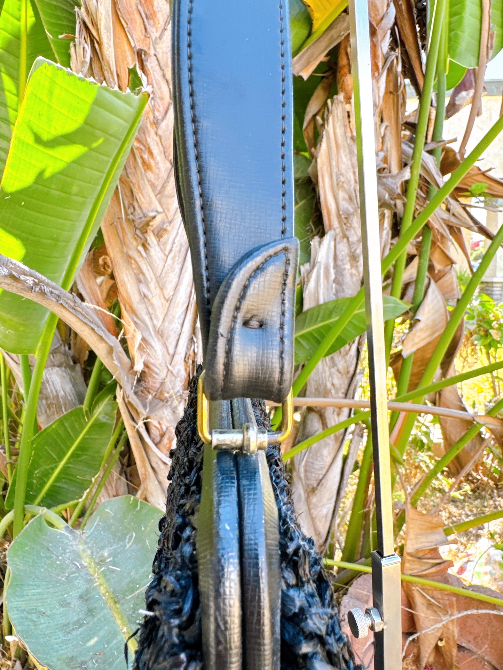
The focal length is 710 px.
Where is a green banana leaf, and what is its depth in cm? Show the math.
Location: (68, 454)
Endpoints: (10, 508), (114, 385)
Span in pixels = √((114 − 10)² + (508 − 385)²) = 161 px
Physical span ≈ 18.9 cm
Distance from the camera = focal length × physical span ÷ span in pixels = 710 × 18.9 ÷ 161 = 83.3 cm
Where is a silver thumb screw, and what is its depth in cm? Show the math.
Location: (365, 622)
Endpoints: (347, 621), (384, 622)
Span in pixels = √((384 − 347)² + (622 − 621)²) = 37 px
Physical span ≈ 1.4 cm
Distance from the camera = focal length × physical span ÷ span in pixels = 710 × 1.4 ÷ 37 = 26.9 cm
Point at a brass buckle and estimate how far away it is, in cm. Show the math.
Location: (247, 431)
Endpoints: (197, 422), (289, 433)
Span in pixels = √((289 − 197)² + (433 − 422)²) = 93 px
Physical span ≈ 3.3 cm
Distance from the camera = focal length × physical span ÷ span in pixels = 710 × 3.3 ÷ 93 = 25.2 cm
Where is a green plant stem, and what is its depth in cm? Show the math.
Location: (31, 421)
Endpoints: (13, 533), (49, 312)
Span in pixels = √((49 − 13)² + (533 − 312)²) = 224 px
Physical span ≈ 22.9 cm
Distance from the camera = focal length × physical span ÷ span in pixels = 710 × 22.9 ÷ 224 = 72.6 cm
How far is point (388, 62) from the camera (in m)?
0.901
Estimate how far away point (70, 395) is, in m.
0.915
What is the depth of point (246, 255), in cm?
25.0
